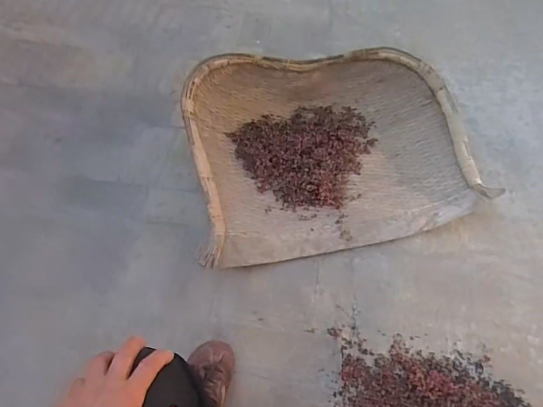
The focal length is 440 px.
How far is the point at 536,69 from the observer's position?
153.7 centimetres

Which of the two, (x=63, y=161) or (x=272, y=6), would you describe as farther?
(x=272, y=6)

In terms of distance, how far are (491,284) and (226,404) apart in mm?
653

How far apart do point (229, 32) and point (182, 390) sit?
1.26 meters

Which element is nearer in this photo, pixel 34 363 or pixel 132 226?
pixel 34 363

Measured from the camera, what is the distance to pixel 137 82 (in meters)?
1.28

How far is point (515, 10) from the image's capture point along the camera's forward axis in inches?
64.88

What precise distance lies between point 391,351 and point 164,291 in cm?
49.4

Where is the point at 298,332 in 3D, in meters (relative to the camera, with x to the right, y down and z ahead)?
(0.056, 0.269, 0.920)

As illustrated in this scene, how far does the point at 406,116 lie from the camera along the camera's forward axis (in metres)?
1.24

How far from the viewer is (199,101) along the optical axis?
42.50 inches

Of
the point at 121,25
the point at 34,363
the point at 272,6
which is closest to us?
the point at 34,363

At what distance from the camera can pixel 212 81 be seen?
109.8cm

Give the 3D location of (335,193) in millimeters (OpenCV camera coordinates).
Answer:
(158, -24, 1094)

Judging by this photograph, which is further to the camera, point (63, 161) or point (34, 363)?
point (63, 161)

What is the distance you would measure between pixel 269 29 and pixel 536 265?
3.619 ft

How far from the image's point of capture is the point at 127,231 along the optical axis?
1.01 m

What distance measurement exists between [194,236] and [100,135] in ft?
1.32

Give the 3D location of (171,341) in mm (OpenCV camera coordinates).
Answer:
(-204, 283, 902)

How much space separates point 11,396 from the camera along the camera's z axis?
2.646 feet

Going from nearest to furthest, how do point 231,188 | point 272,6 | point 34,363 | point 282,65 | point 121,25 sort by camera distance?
1. point 34,363
2. point 231,188
3. point 282,65
4. point 121,25
5. point 272,6

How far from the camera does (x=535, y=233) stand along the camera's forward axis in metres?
1.12

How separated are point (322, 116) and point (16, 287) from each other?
850mm
